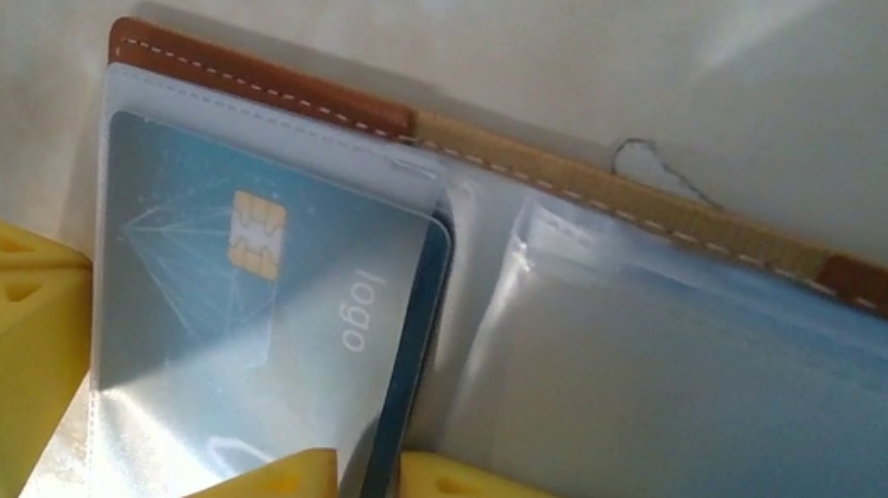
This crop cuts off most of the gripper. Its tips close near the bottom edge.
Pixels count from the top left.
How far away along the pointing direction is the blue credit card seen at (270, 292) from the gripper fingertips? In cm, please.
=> 0.9 centimeters
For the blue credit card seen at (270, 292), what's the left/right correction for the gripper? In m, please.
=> 0.014 meters to the left
